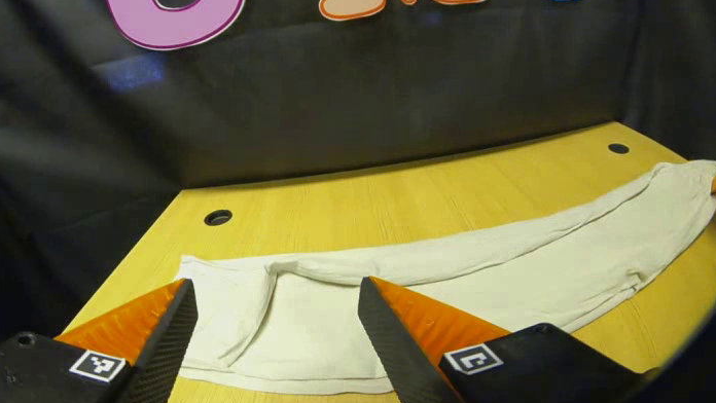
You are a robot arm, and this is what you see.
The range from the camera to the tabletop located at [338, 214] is 517 millimetres.
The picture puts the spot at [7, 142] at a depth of 381 millimetres.
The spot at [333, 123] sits 563 millimetres from the camera.
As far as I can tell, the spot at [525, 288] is 305 millimetres from the camera.
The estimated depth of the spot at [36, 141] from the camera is 419 millimetres.
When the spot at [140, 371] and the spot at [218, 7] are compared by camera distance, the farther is the spot at [218, 7].
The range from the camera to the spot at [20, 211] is 461 millimetres.
